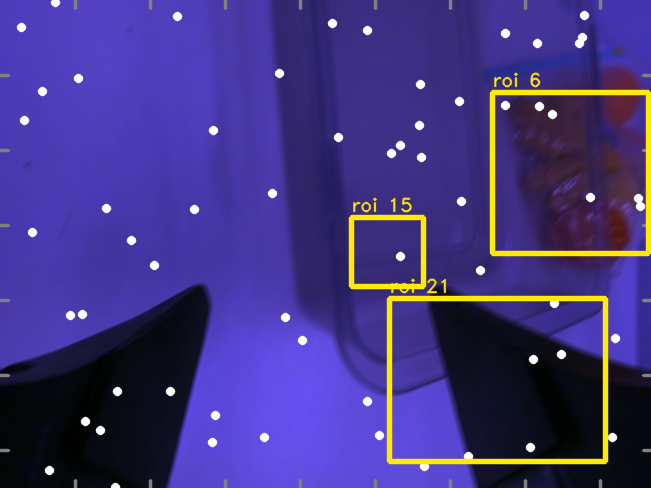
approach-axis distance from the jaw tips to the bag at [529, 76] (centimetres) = 36.0
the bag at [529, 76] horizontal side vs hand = right
